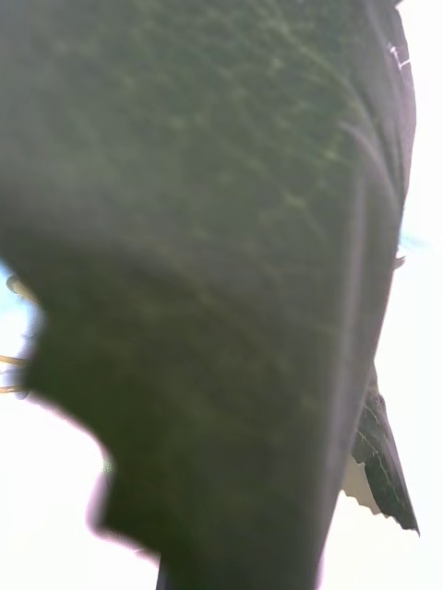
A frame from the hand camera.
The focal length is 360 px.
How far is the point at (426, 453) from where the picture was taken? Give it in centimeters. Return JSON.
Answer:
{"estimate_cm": 33.1}
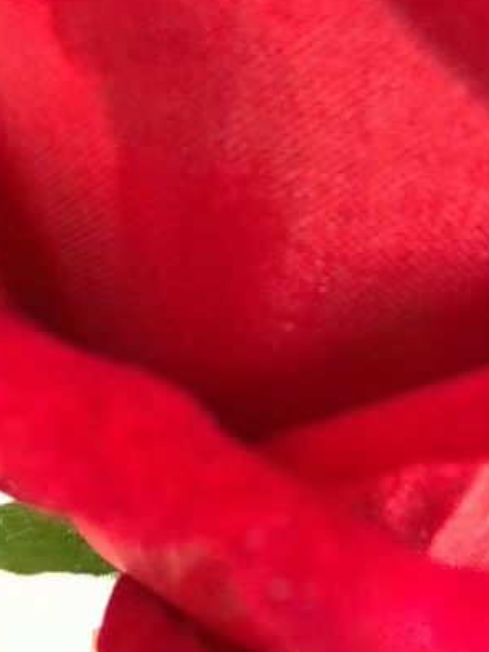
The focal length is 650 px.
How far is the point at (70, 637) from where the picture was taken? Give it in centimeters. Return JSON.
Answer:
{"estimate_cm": 76.7}
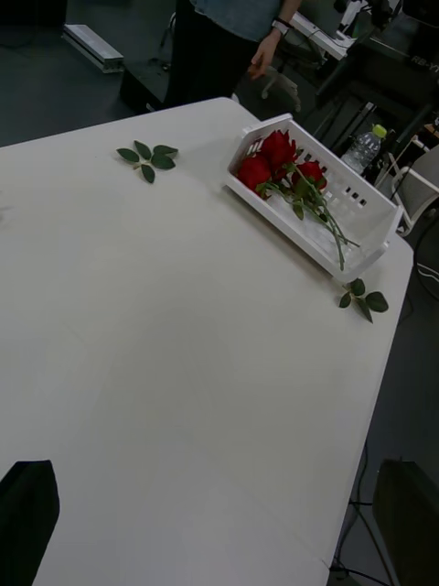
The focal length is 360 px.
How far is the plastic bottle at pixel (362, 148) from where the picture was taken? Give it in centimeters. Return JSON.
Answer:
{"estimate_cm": 90.4}
